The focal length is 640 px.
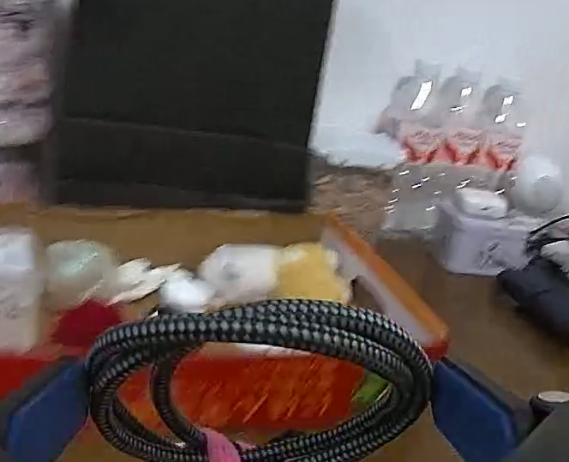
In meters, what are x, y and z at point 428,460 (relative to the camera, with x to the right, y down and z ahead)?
(0.099, 0.157, 0.409)

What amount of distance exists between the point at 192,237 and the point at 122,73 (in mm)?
170

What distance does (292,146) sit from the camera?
2.106ft

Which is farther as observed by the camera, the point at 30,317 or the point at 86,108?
the point at 86,108

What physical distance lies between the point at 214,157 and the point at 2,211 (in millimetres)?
219

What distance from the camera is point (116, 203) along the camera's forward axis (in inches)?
24.67

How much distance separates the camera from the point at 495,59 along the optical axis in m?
0.775

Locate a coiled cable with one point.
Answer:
(260, 381)

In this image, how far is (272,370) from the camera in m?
0.384

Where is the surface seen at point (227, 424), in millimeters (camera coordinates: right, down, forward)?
(-36, 123, 393)

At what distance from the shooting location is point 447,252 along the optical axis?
29.05 inches

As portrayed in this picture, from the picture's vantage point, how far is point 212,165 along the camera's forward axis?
24.98 inches

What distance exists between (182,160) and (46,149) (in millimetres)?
144

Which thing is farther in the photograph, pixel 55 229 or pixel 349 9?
pixel 349 9

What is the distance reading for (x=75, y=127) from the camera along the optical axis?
58.9 cm

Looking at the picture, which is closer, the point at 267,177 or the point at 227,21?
the point at 227,21

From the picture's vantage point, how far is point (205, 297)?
537 millimetres

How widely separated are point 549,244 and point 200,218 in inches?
19.38
